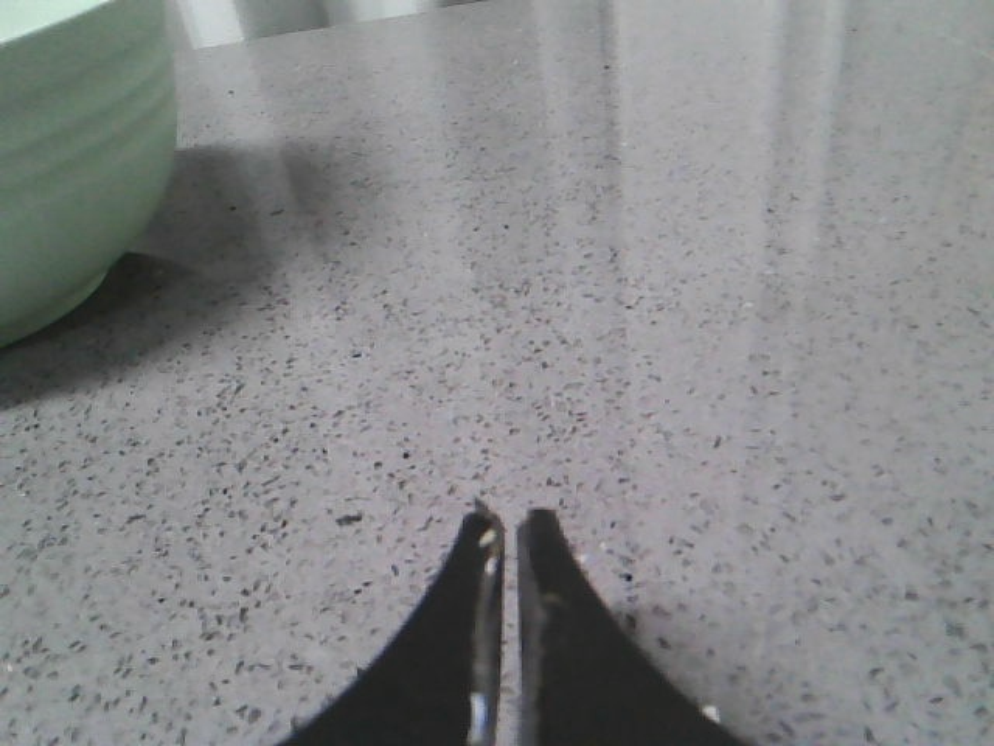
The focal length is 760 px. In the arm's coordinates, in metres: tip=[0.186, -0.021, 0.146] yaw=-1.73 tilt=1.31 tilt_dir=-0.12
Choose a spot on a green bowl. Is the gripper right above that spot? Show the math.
Green bowl: pixel (87, 97)
Spot straight below the gripper: (538, 701)
Error right in the picture ≈ -0.108 m
Error up in the picture ≈ 0.140 m
Picture right, in the arm's axes = (cos(yaw), sin(yaw)) = (cos(-1.73), sin(-1.73)) = (-0.159, -0.987)
Picture up, in the arm's axes = (-sin(yaw), cos(yaw)) = (0.987, -0.159)
Move = error right × picture right + error up × picture up = -0.108 × (-0.159, -0.987) + 0.140 × (0.987, -0.159) = (0.155, 0.084) m
New position = tip + move = (0.186, -0.021) + (0.155, 0.084) = (0.341, 0.063) m
Length of the move = √(0.155² + 0.084²) = 0.176 m
Lined up (within 0.02 m)? 0.176 ≥ 0.02, so no
